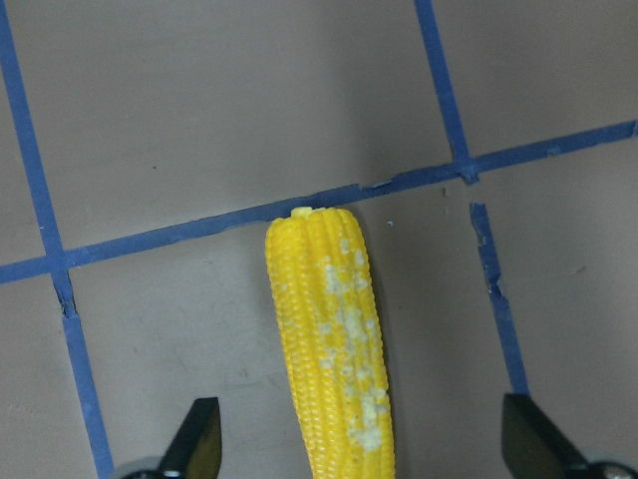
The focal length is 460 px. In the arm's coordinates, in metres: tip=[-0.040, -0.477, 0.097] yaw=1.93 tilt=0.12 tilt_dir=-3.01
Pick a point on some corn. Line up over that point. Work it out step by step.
Corn: at (335, 349)
Where the gripper would land: (344, 362)
Error right in the image ≈ -0.004 m
Error up in the image ≈ 0.007 m
Image right, in the arm's axes = (cos(yaw), sin(yaw)) = (cos(1.93), sin(1.93)) = (-0.352, 0.936)
Image up, in the arm's axes = (-sin(yaw), cos(yaw)) = (-0.936, -0.352)
Move = error right × image right + error up × image up = -0.004 × (-0.352, 0.936) + 0.007 × (-0.936, -0.352) = (-0.005, -0.006) m
New position = tip + move = (-0.040, -0.477) + (-0.005, -0.006) = (-0.045, -0.483) m
Length of the move = √((-0.005)² + (-0.006)²) = 0.008 m
Lined up before moving (within 0.02 m)? 0.008 < 0.02, so yes
